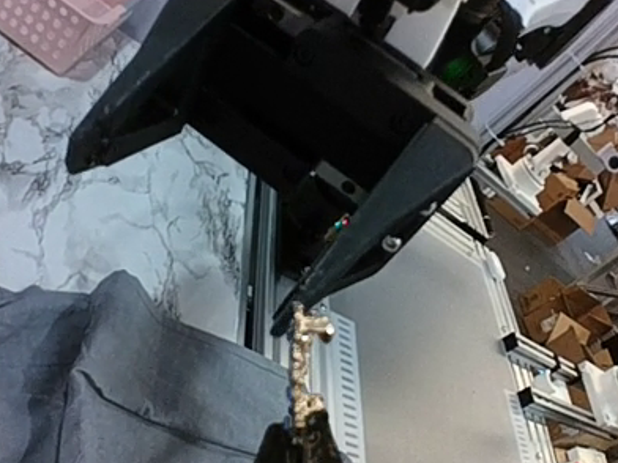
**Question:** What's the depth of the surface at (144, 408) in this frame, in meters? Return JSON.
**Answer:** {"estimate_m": 0.367}

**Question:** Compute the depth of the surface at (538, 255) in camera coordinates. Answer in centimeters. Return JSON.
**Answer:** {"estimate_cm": 383.6}

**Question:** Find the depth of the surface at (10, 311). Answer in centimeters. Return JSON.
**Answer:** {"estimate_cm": 33.0}

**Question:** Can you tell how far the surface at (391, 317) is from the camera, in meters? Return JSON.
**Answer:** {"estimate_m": 0.695}

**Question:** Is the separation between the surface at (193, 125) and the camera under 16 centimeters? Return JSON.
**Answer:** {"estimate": false}

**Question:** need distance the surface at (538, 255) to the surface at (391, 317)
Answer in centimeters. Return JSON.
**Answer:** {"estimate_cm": 353.8}

